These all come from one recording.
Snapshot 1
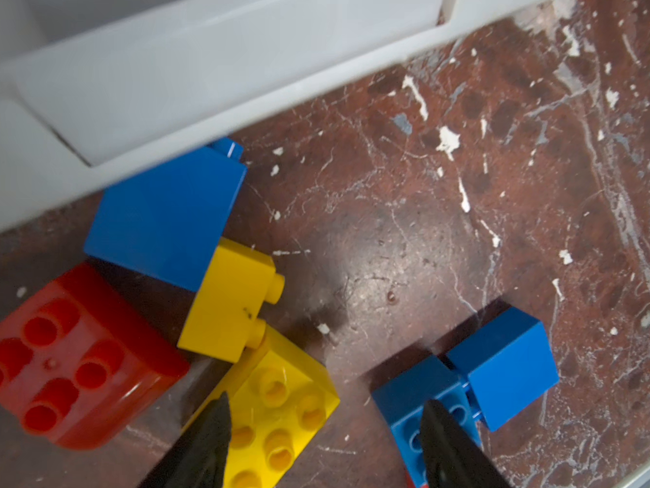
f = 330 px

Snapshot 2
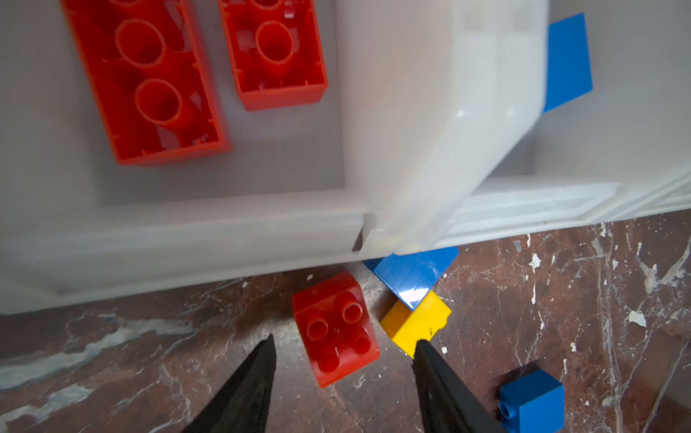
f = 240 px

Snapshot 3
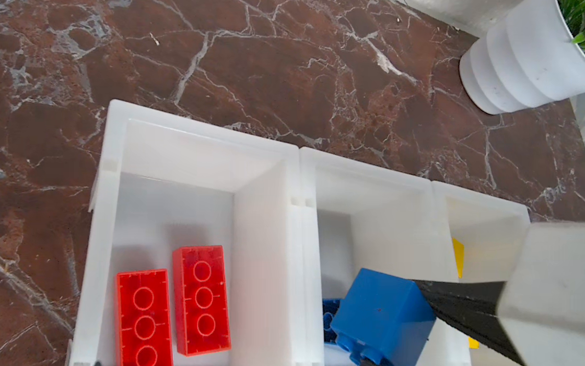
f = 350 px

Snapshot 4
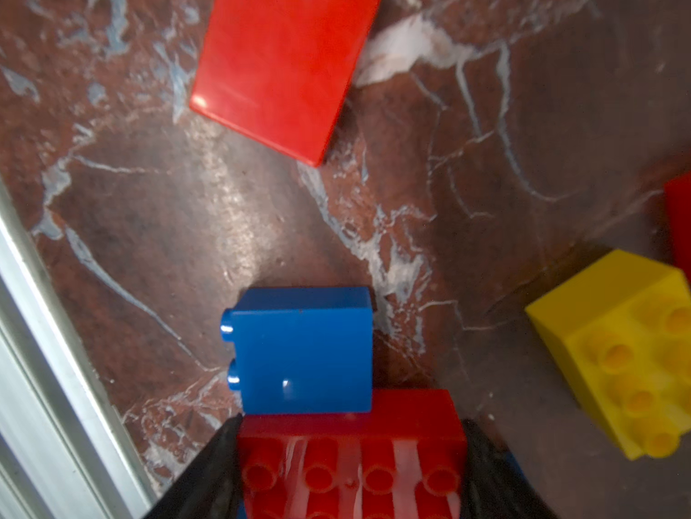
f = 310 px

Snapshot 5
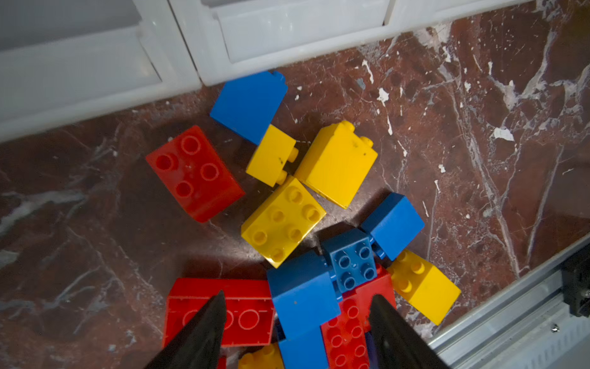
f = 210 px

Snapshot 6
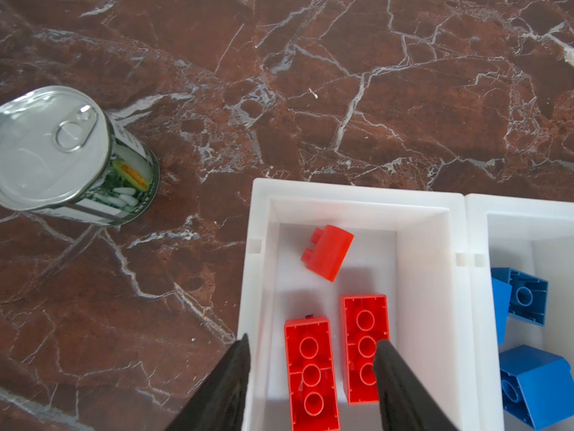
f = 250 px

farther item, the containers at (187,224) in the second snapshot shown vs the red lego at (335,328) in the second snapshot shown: red lego
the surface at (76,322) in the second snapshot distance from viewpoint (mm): 99
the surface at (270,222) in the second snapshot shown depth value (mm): 72
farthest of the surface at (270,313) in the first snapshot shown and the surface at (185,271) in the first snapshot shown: surface at (270,313) in the first snapshot shown
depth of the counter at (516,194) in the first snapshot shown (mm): 139
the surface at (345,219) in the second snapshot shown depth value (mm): 78
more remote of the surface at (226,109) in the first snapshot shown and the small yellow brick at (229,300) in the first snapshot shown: small yellow brick at (229,300) in the first snapshot shown
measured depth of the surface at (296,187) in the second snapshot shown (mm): 113
